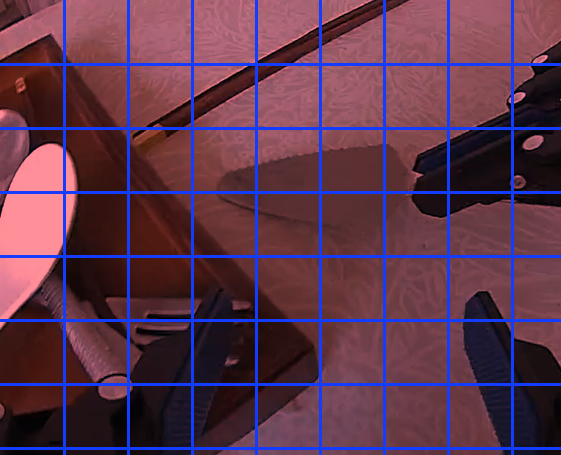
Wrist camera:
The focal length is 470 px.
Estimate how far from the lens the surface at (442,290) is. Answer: ~0.165 m
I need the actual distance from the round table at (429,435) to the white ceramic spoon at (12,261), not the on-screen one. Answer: ~0.154 m
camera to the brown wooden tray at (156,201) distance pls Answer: ~0.170 m
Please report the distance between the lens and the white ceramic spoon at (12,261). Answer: ~0.150 m
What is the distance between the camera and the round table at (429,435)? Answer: ~0.133 m
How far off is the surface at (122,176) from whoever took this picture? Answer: ~0.194 m
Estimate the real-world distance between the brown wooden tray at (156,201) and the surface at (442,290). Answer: ~0.111 m
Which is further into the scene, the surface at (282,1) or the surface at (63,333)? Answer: The surface at (282,1)
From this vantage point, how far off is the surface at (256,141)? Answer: ~0.226 m
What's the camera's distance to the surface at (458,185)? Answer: ~0.148 m
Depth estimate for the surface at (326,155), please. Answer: ~0.214 m
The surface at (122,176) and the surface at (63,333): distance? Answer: ~0.072 m
